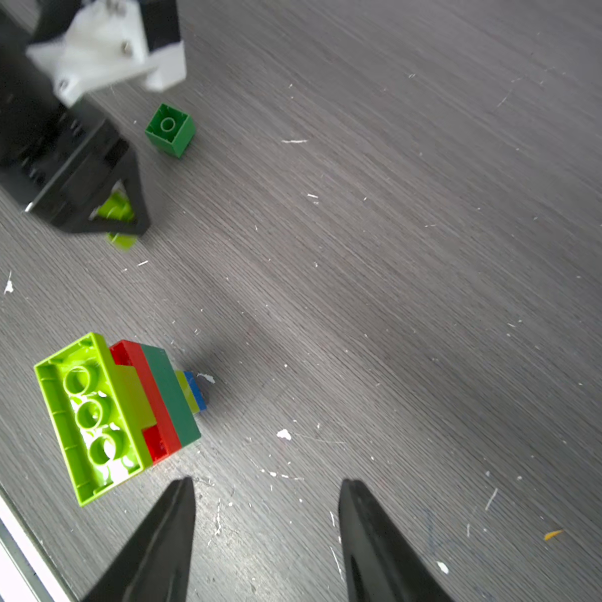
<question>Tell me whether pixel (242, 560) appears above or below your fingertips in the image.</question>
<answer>below</answer>
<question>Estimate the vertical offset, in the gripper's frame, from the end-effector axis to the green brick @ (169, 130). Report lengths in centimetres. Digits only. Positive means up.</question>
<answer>8.3</answer>
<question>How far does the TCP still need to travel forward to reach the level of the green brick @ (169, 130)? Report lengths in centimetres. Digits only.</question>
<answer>27.1</answer>
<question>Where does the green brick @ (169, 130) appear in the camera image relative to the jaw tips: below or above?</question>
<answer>above</answer>
